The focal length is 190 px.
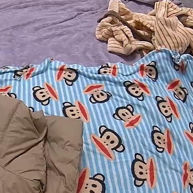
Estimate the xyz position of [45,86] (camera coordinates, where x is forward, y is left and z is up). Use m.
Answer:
(0.571, 0.156, 0.033)

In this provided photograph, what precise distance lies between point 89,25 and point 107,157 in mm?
689

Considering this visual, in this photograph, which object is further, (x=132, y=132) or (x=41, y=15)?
(x=41, y=15)

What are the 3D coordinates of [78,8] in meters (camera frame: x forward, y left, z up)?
(1.025, 0.064, 0.514)

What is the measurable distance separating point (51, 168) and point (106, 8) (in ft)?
3.35

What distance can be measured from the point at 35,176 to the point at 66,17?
33.72 inches

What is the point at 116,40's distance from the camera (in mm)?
738

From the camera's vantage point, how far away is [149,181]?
41.4cm

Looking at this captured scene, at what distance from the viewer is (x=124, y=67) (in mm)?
669

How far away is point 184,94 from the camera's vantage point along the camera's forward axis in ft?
1.96

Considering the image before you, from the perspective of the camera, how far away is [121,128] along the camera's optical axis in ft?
1.64

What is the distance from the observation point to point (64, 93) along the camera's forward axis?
1.861ft

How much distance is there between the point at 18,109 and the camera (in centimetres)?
33.7

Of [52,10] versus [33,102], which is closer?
[33,102]

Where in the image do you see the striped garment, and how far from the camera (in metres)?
(170, 26), 0.641 metres

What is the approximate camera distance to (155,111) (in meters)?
0.54

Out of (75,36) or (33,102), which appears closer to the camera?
(33,102)

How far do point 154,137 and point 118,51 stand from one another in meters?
0.36
